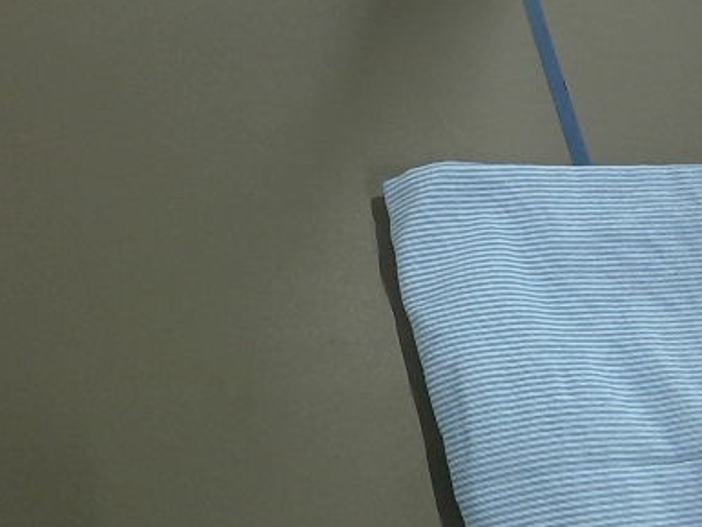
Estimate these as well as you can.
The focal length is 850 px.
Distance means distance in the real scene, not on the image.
The estimated distance from the spot at (x=252, y=385) to the spot at (x=194, y=309) is 3.5 cm.
The picture puts the spot at (x=270, y=360) at a depth of 30.6 cm.
The estimated distance from the spot at (x=256, y=400) to the spot at (x=20, y=44) is 17.1 cm.
The range from the camera to the spot at (x=256, y=400) is 29.7 cm.
Relative to the camera, the spot at (x=20, y=44) sits at a depth of 33.4 cm.
In camera coordinates, the spot at (x=252, y=385) has a depth of 29.9 cm.
In camera coordinates, the spot at (x=281, y=372) has a depth of 30.5 cm.
The spot at (x=86, y=227) and the spot at (x=270, y=360) are 8.4 cm apart.
